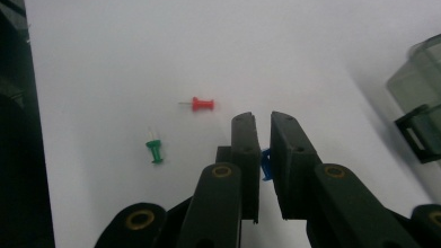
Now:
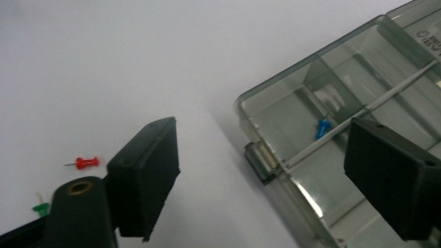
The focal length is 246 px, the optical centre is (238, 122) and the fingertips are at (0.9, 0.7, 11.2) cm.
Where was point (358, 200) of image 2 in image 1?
out of view
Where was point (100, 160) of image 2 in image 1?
[216, 104]
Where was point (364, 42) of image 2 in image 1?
out of view
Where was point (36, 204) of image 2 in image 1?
[149, 140]
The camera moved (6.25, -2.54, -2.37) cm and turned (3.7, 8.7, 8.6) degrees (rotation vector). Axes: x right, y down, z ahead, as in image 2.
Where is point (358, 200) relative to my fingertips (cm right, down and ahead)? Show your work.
Match in image 1: out of view, so can't triangulate
Depth ≈ 16.9 cm
Right of the camera = (x - centre x) * depth / focal length = (358 - 238) * 16.9 / 246 = 8.2 cm
Down from the camera = (y - centre y) * depth / focal length = (200 - 122) * 16.9 / 246 = 5.4 cm
From the fingertips = (right, down, depth) - fingertips = (8.2, 5.4, 16.9) - (0.9, 0.7, 11.2) = (7.3, 4.7, 5.7) cm
Would closing now pinch that exact spot? no
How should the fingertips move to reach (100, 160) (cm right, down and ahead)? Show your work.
Match in image 1: (216, 104)
Lens distortion: small
Corrected for the turn = (216, 104) rotated by (-3.7, -8.7, -8.6) degrees = (176, 126)
Disparity in x = 176 - 100 = 76 px
Pixels from centre = 176 - 238 = -62 px
Depth = (focal length * move right - pixels from centre * move ahead) / disparity = (246 * 6.25 - (-62) * (-2.37)) / 76 = (1537.5 - 146.94) / 76 = 1390.56 / 76 = 18.3 cm
Right of the camera = (x - centre x) * depth / focal length = (100 - 238) * 18.3 / 246 = -10.3 cm
Down from the camera = (y - centre y) * depth / focal length = (160 - 122) * 18.3 / 246 = 2.8 cm
From the fingertips = (right, down, depth) - fingertips = (-10.3, 2.8, 18.3) - (0.9, 0.7, 11.2) = (-11.2, 2.1, 7.1) cm
Would closing now pinch that exact spot? no
